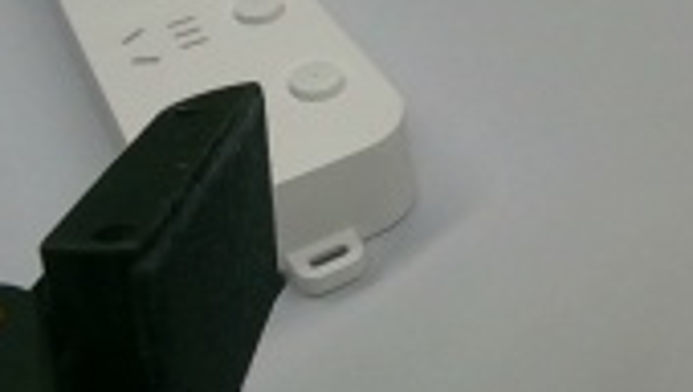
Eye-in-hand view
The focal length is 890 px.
Prompt: Work out whether the spot at (425,287) or the spot at (478,42) is the more distant one.
Response: the spot at (478,42)

Prompt: Guess how far the spot at (315,214) is from the lens. I need it in centimetres.
Response: 22.6 cm

Prompt: Judging from the image, how far is the spot at (425,287) from the spot at (299,296) (centimetres)?
Response: 3.2 cm

Prompt: Can you tell how far the spot at (193,14) is from the camera (centimetres)?
Response: 27.4 cm

Prompt: How far away from the viewer does the spot at (299,296) sit (centimetres)?
Response: 23.0 cm

Prompt: Depth reading at the spot at (621,275) (centimetres)?
Response: 22.0 cm

